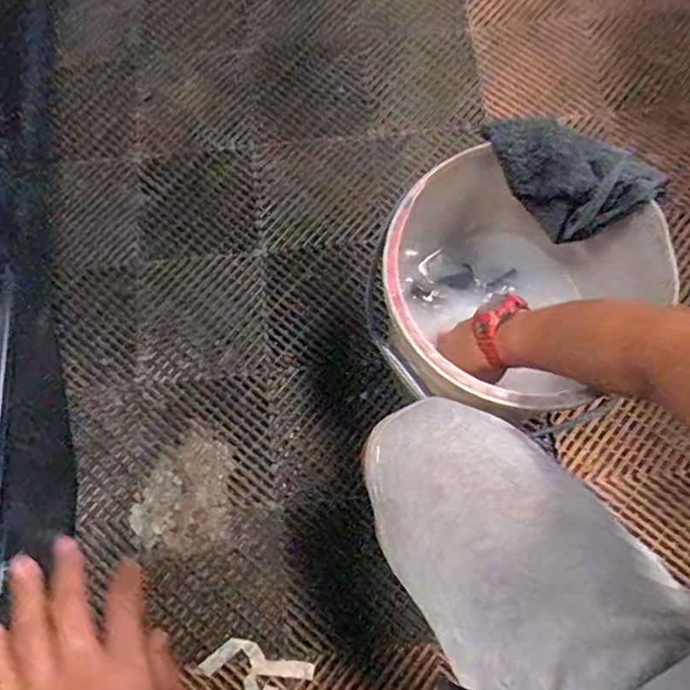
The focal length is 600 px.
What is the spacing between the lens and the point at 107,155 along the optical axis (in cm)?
102.3

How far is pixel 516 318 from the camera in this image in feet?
2.062

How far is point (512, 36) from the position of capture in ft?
3.550

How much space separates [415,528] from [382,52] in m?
0.903

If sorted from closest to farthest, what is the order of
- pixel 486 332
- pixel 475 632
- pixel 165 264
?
pixel 475 632 < pixel 486 332 < pixel 165 264

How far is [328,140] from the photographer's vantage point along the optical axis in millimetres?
1053

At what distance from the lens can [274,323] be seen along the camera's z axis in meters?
0.949

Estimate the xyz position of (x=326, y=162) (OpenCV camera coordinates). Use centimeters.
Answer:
(-3.2, -31.2, 104.6)

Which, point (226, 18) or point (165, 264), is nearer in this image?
point (165, 264)

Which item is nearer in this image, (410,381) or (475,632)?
(475,632)

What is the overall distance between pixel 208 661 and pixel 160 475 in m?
0.264

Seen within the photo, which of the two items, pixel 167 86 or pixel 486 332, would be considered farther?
pixel 167 86

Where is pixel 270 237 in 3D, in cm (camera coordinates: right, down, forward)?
(-12.5, -17.8, 100.2)

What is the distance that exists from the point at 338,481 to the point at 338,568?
0.120 m

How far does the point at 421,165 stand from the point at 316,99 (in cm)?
23.1

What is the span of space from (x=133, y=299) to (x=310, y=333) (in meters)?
0.293

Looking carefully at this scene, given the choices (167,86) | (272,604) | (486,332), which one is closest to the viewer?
(486,332)

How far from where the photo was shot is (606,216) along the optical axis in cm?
67.3

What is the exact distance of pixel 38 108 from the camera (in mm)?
995

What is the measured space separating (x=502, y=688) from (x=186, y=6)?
1213 mm

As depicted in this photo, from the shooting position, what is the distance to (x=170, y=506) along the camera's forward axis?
849mm

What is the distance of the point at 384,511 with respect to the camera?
54.1 cm

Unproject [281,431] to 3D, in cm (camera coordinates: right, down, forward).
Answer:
(-9.6, 13.0, 89.2)
